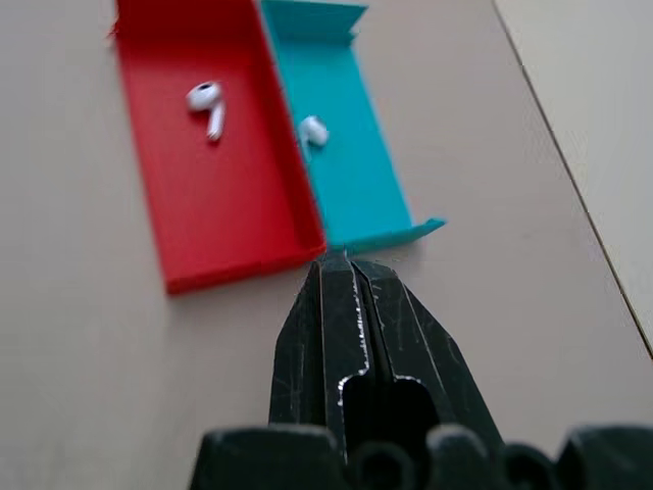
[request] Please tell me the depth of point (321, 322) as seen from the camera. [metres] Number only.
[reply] 0.065
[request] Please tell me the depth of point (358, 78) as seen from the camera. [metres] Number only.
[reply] 0.272
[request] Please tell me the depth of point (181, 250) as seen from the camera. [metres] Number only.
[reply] 0.197
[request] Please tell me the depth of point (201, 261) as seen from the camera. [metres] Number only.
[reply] 0.199
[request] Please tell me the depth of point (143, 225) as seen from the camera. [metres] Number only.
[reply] 0.196
